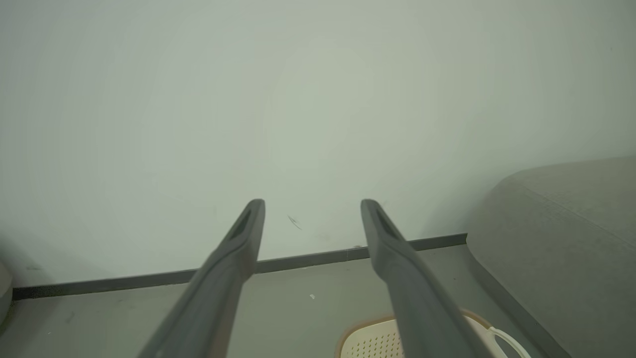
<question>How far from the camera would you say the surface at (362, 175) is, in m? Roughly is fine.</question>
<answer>0.61m</answer>
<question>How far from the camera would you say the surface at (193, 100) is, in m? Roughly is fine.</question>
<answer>0.47m</answer>
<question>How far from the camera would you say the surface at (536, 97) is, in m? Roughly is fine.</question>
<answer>0.57m</answer>
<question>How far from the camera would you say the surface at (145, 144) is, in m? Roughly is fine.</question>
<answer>0.49m</answer>
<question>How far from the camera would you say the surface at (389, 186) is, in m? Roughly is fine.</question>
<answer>0.63m</answer>
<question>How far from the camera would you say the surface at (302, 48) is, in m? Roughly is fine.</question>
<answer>0.45m</answer>
